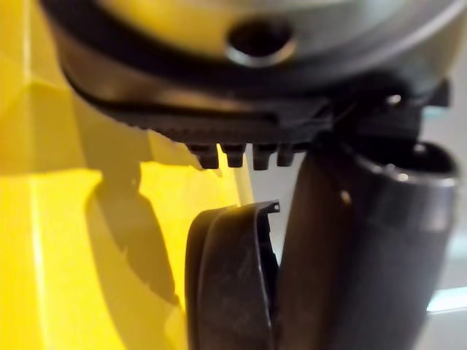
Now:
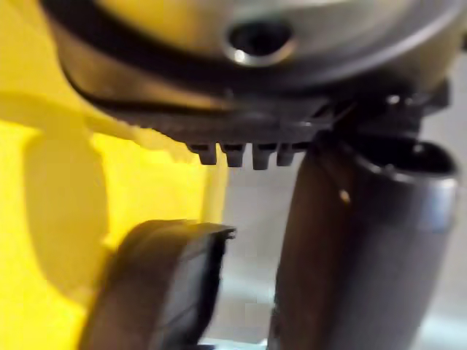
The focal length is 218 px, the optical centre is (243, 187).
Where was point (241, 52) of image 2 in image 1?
moved
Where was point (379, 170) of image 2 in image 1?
on the gripper
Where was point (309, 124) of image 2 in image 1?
on the gripper
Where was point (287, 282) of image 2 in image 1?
on the gripper
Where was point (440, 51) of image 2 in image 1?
on the gripper
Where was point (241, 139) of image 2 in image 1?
on the gripper
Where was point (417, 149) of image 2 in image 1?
on the gripper
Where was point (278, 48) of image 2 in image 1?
on the gripper
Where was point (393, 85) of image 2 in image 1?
on the gripper
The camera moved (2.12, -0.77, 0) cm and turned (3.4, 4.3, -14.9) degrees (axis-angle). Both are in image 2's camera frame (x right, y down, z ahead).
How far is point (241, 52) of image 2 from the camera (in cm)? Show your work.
Match in image 1: it moved, so can't triangulate
Depth ~ 4.5 cm
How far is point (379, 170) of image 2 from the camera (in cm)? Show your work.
Match in image 1: it moves with the camera, so can't triangulate
Depth ~ 4.2 cm
